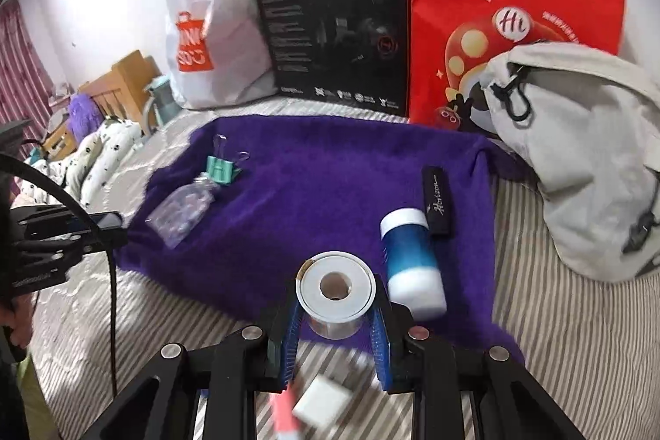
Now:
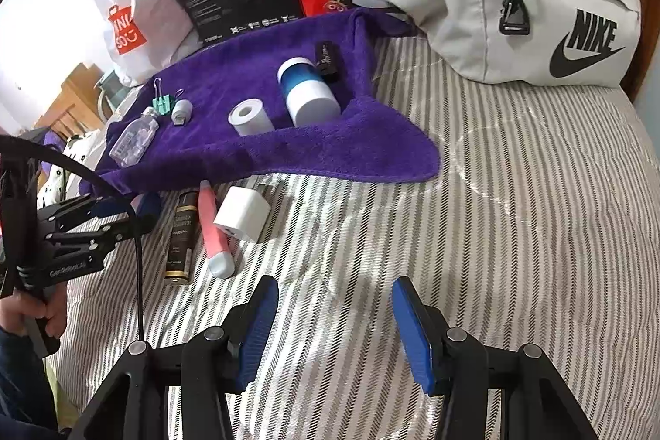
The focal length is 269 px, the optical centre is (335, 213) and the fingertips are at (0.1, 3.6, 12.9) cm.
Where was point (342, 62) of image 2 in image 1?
[454, 209]
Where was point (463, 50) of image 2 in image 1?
[577, 246]
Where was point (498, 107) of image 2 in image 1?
[582, 304]
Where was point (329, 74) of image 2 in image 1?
[439, 234]
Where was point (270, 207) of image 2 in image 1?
[352, 394]
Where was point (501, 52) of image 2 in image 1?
[611, 262]
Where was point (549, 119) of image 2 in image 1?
[615, 319]
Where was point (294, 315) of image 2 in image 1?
out of view
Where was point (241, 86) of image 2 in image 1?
[326, 188]
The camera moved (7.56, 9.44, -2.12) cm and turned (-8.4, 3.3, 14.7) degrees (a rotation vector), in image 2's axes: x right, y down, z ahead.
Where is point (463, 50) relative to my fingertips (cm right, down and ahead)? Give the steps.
Same point in image 1: (577, 246)
Lens distortion: too large to triangulate
Depth by eye ≈ 18.2 cm
Right of the camera ≈ 11.1 cm
Down from the camera ≈ -14.1 cm
From the fingertips = (right, down, depth) - fingertips = (11.1, -14.1, 18.2) - (0.1, 3.6, 12.9) = (11.0, -17.7, 5.3) cm
If I closed now, would that point be between the fingertips? no
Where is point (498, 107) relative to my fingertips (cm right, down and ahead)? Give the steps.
Same point in image 1: (582, 304)
Lens distortion: too large to triangulate
Depth by eye ≈ 18.7 cm
Right of the camera ≈ 14.0 cm
Down from the camera ≈ -9.1 cm
From the fingertips = (right, down, depth) - fingertips = (14.0, -9.1, 18.7) - (0.1, 3.6, 12.9) = (13.9, -12.7, 5.8) cm
If I closed now, would that point be between the fingertips? no
